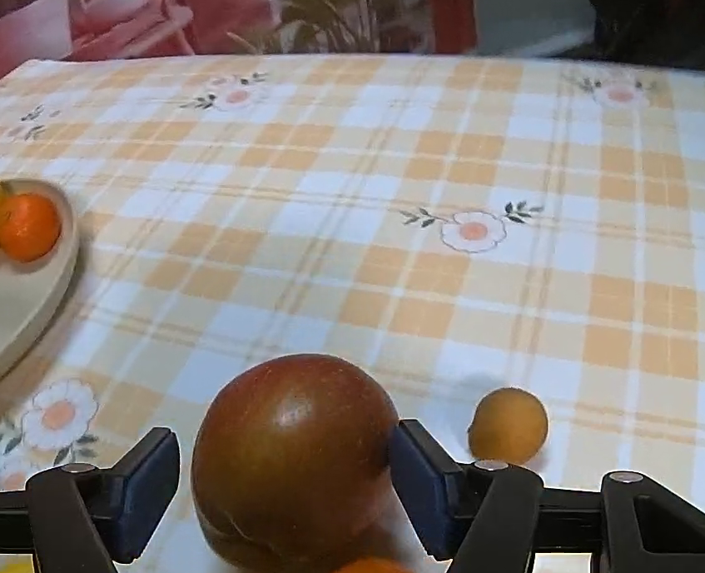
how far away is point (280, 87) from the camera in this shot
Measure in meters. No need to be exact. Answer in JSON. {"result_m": 0.44}
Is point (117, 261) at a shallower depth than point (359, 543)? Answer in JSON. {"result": false}
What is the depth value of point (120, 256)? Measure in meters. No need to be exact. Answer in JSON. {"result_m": 0.33}
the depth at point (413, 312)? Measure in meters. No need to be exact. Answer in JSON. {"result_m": 0.27}
